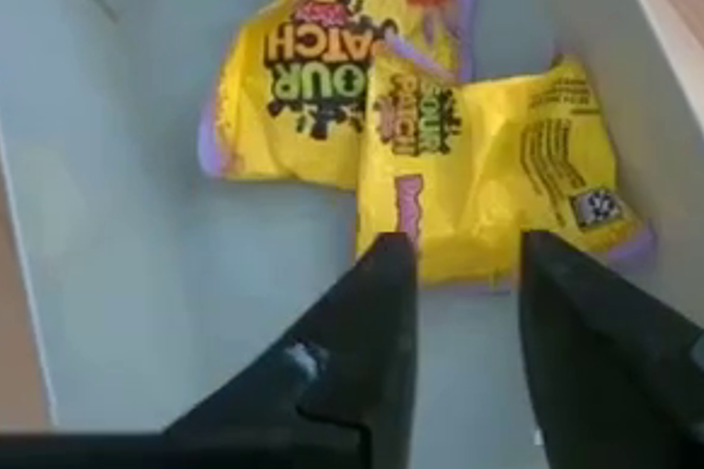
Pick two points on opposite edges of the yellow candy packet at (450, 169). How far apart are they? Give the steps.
Actual size ≈ 6.7 cm
Endpoints: (361, 166), (615, 176)
Size in pixels = √((615 − 361)² + (176 − 166)²) = 254 px
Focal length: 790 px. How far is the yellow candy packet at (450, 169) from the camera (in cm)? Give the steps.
Distance = focal length × actual size ÷ size in pixels = 790 × 6.7 ÷ 254 = 20.8 cm
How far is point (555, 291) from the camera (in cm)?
9.2
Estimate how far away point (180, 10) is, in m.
0.240
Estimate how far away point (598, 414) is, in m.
0.081
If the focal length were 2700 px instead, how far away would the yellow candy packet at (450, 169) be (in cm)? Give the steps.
Distance = focal length × actual size ÷ size in pixels = 2700 × 6.7 ÷ 254 = 71.2 cm
